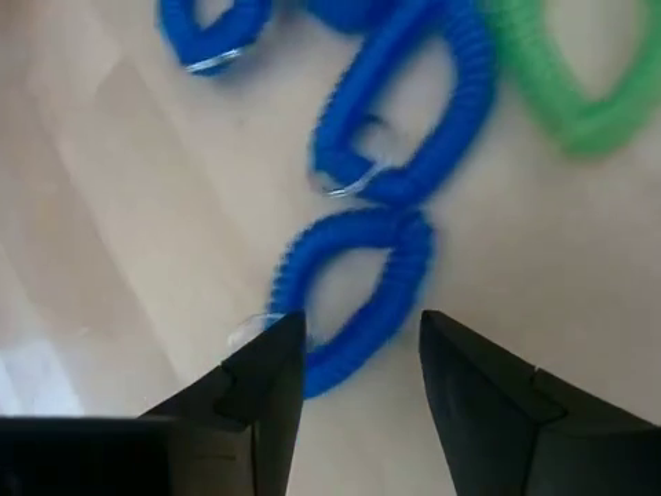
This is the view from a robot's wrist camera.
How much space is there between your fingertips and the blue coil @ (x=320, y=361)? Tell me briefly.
My estimate: 1.8cm.
